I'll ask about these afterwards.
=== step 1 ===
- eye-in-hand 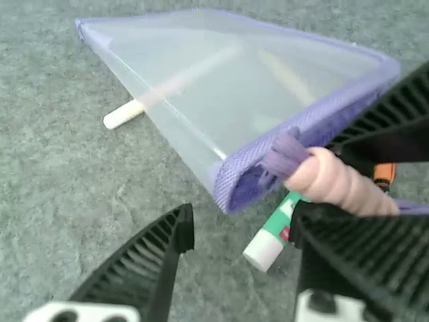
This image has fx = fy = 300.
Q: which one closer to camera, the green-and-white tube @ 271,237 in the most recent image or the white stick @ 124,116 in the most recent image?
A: green-and-white tube
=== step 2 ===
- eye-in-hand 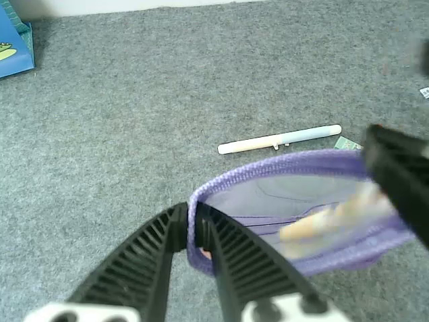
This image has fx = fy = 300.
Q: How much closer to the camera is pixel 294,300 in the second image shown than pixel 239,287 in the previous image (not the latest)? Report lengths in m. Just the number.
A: 0.124
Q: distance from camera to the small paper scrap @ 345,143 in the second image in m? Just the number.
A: 0.337
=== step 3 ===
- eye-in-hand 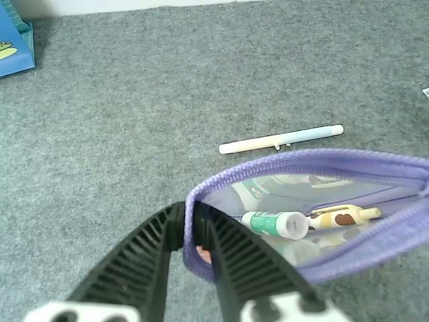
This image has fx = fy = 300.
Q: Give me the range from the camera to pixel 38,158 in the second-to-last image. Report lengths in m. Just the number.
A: 0.338
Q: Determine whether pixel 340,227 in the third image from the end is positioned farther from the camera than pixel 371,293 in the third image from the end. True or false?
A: True.
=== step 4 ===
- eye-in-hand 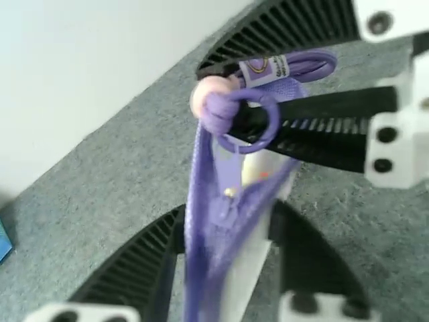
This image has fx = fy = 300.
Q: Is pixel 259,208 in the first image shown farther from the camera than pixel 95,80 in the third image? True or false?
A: False.
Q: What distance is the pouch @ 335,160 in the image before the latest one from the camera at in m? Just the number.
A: 0.149
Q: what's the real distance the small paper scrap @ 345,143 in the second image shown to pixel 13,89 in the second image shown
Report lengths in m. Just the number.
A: 0.403
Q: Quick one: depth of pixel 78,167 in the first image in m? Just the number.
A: 0.221
